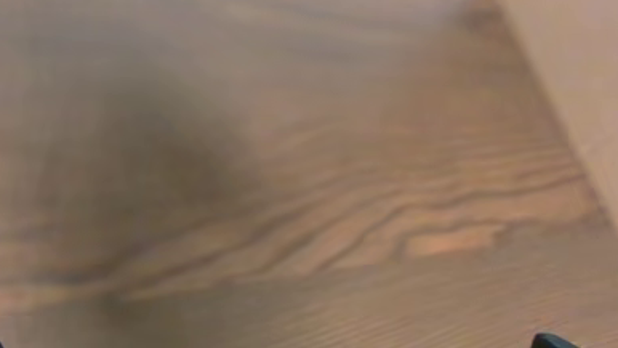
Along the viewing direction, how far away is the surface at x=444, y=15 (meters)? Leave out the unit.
0.61
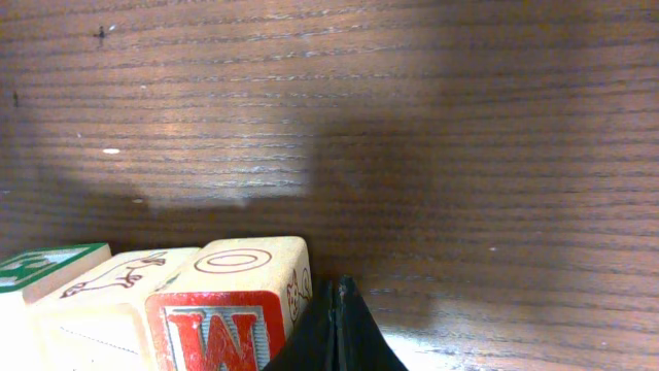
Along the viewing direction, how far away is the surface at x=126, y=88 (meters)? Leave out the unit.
0.10
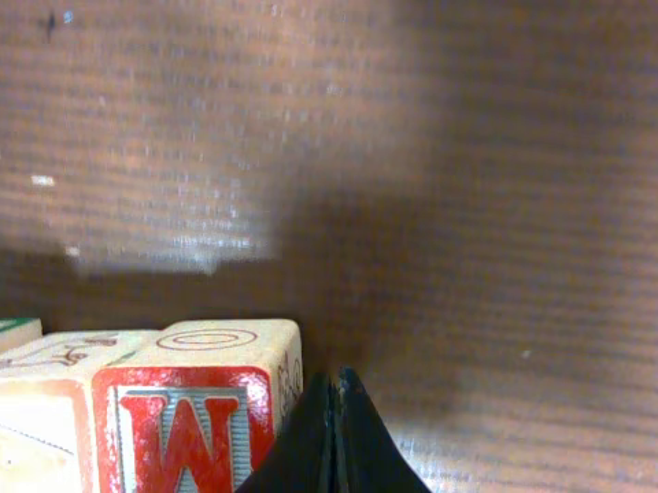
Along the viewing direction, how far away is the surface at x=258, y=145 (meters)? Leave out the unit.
0.10
